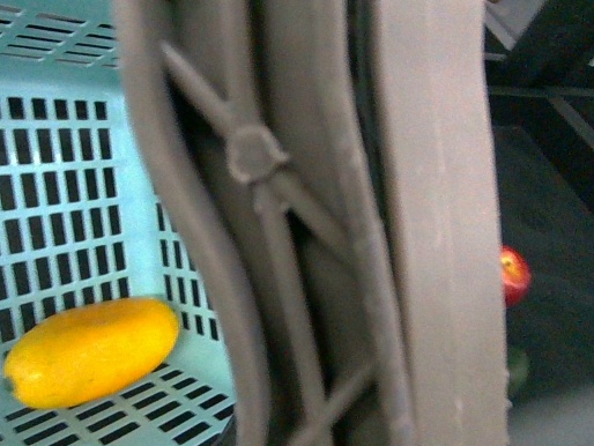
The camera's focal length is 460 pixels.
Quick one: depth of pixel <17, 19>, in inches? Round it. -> Around 8 in.
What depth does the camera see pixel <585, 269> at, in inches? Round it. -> 28 in or so.
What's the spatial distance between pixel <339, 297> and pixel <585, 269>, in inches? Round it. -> Around 31 in, point to point.
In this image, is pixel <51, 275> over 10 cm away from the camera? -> Yes
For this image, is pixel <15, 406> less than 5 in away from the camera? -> No
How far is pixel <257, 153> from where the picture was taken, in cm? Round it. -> That's 7 cm.
